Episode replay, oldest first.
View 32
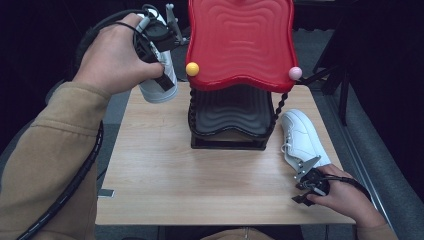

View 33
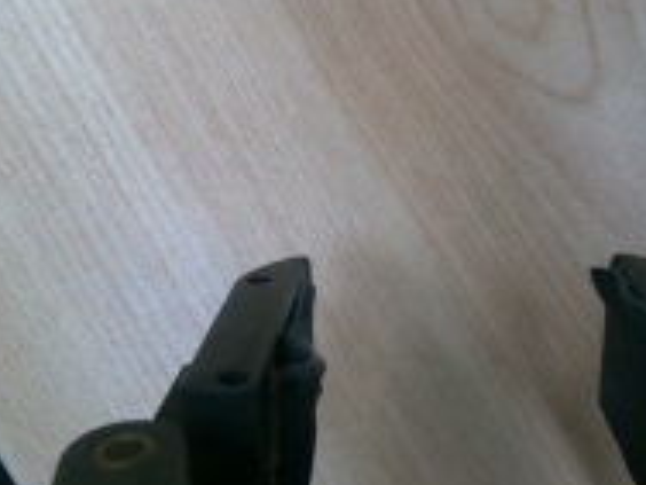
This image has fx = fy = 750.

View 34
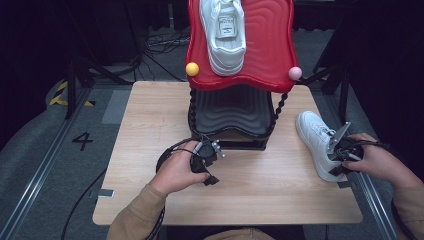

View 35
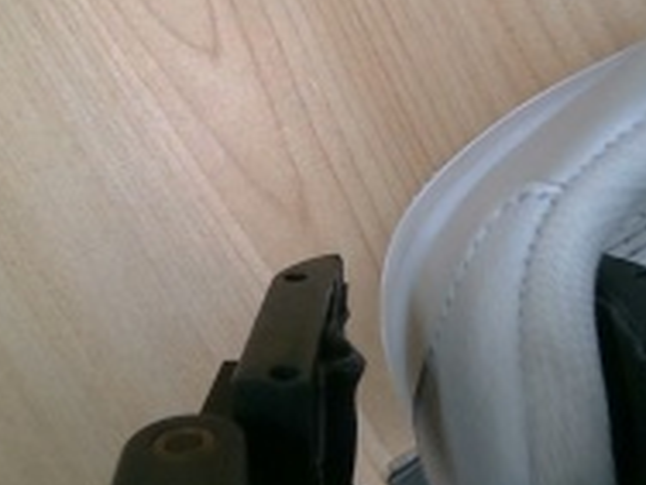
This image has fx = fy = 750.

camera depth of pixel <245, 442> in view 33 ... 2.8 in.
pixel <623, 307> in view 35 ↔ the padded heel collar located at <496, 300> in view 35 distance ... 0.6 in.
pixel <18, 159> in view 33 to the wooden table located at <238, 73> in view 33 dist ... 1.6 in.
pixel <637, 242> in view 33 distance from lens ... 4.8 in.
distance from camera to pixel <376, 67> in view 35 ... 6.2 in.
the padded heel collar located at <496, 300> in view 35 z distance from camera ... 3.2 in.
